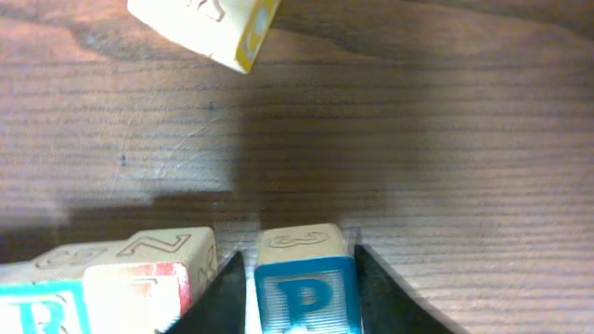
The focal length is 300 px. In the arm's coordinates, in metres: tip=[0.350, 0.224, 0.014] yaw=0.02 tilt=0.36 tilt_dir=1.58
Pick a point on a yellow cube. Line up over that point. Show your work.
Yellow cube: at (217, 27)
Spot straight below the gripper: (293, 275)
Offset right in the picture ≈ -0.020 m
Offset up in the picture ≈ 0.071 m
Picture right, in the arm's axes = (cos(yaw), sin(yaw)) = (cos(0.02), sin(0.02)) = (1.000, 0.020)
Picture up, in the arm's axes = (-sin(yaw), cos(yaw)) = (-0.020, 1.000)
Move = offset right · picture right + offset up · picture up = -0.020 · (1.000, 0.020) + 0.071 · (-0.020, 1.000) = (-0.021, 0.071) m
Target = tip + move = (0.350, 0.224) + (-0.021, 0.071) = (0.329, 0.295) m
Distance to move = √((-0.021)² + 0.071²) = 0.074 m
Lined up before the move (within 0.02 m)? 0.074 ≥ 0.02, so no
